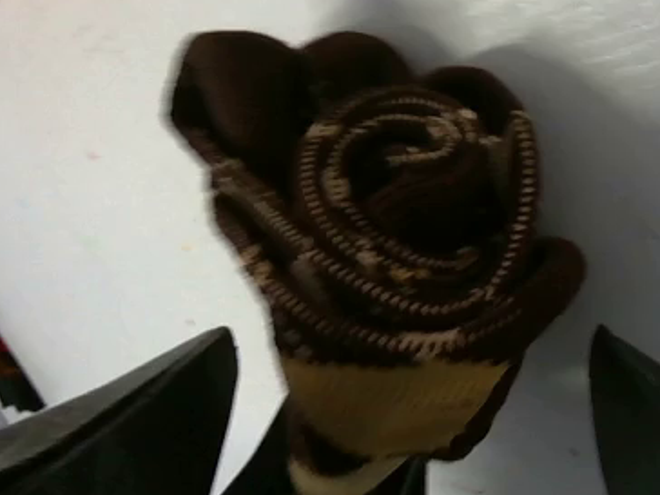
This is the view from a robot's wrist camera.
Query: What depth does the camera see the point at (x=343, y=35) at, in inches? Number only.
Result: 5.8
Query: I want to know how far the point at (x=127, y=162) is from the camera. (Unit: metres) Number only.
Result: 0.273
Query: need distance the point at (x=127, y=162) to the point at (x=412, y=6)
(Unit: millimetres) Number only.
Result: 156
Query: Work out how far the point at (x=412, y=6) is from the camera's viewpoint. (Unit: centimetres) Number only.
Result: 14.6
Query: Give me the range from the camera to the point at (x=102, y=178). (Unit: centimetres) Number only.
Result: 29.7
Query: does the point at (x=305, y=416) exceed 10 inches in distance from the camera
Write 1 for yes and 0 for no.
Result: 0
